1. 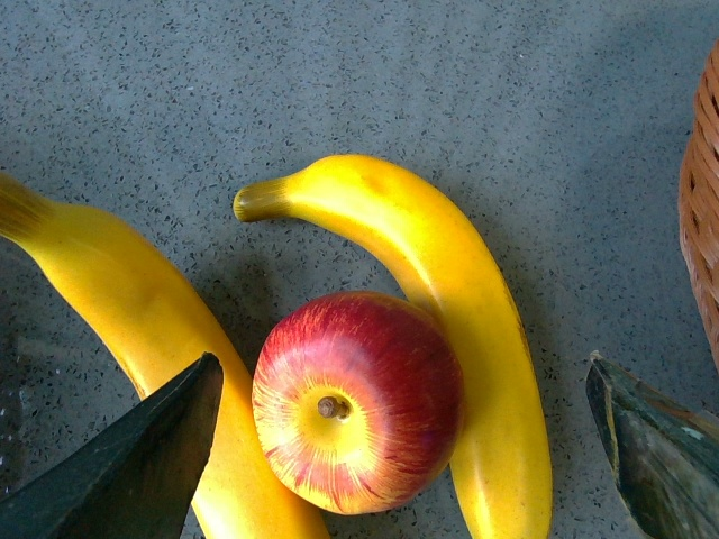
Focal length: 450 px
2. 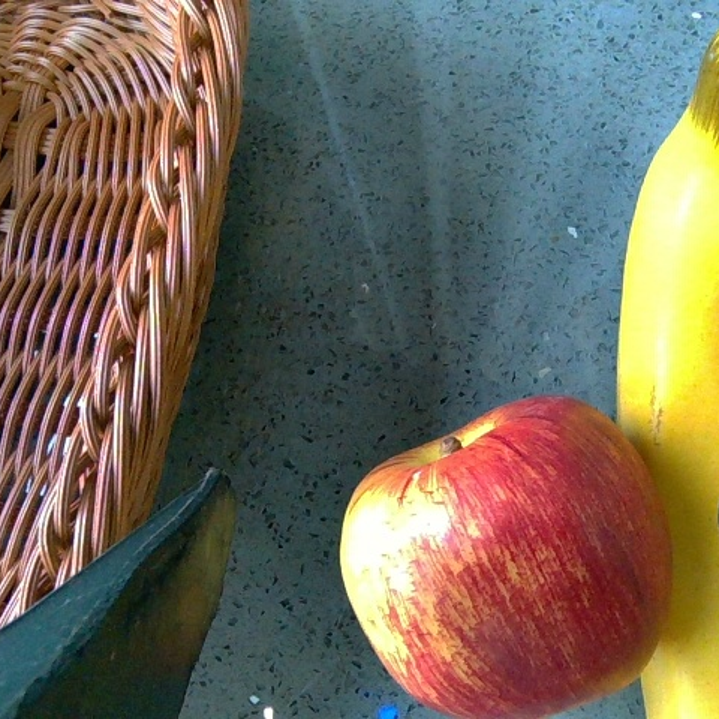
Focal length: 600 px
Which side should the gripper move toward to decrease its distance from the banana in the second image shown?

Right

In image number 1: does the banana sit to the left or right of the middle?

Left

